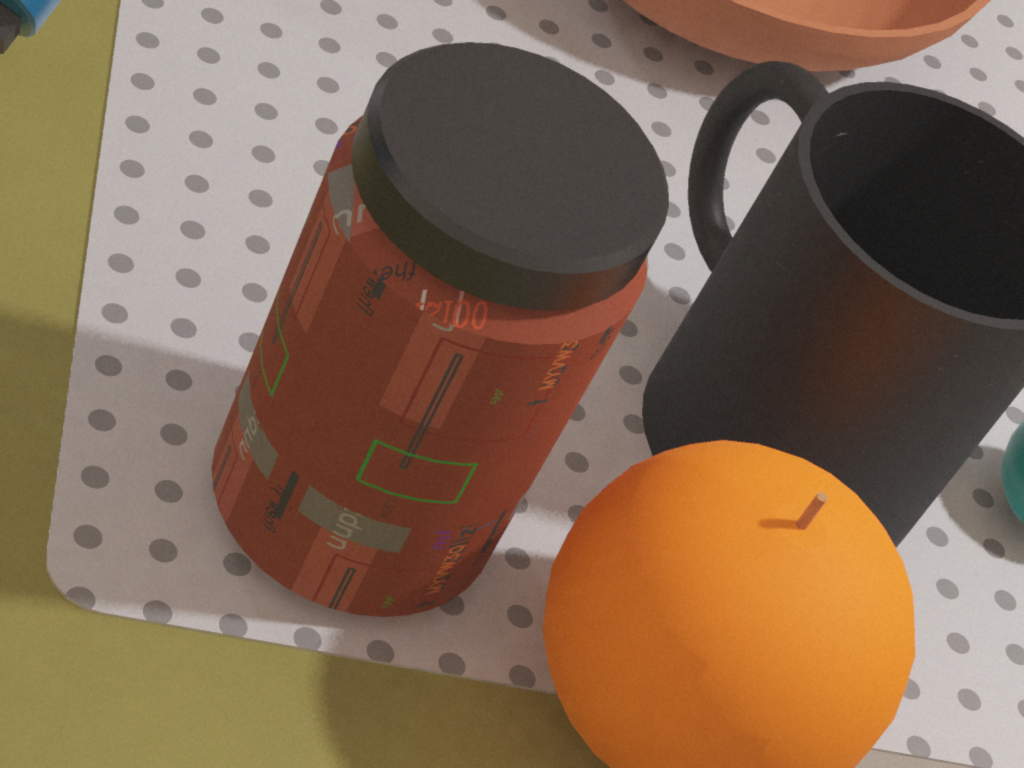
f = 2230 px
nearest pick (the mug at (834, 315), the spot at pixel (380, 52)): The mug at (834, 315)
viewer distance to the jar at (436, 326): 438 mm
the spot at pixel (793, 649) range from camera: 460 mm
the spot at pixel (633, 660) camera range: 466 mm
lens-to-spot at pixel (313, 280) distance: 457 mm
